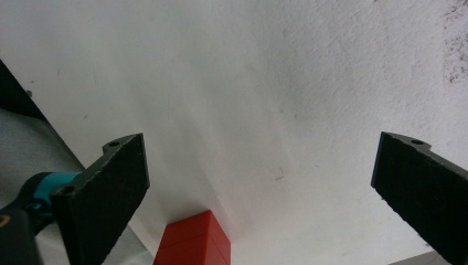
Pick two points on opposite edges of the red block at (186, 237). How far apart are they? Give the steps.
Physical size ≈ 3.8 cm
Edge pixels: (162, 237), (226, 237)
Apparent size = 226 − 162 = 64 px
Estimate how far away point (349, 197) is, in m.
0.15
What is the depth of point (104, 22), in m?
0.10
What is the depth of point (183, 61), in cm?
11.3
